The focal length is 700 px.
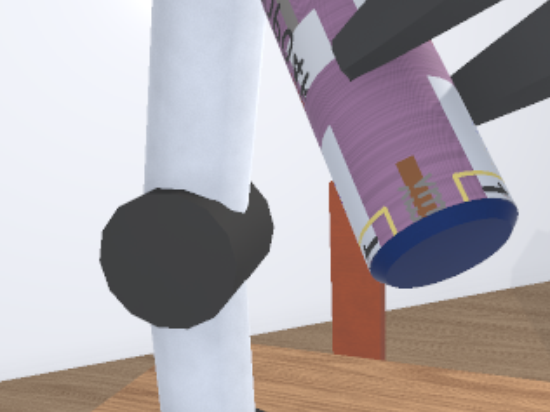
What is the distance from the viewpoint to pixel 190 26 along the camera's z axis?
1.256 ft

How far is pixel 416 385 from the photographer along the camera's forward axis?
60.4cm

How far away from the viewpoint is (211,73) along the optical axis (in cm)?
38.9

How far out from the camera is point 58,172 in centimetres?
257.7

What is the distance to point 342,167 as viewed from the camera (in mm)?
238

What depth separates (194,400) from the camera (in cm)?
43.4
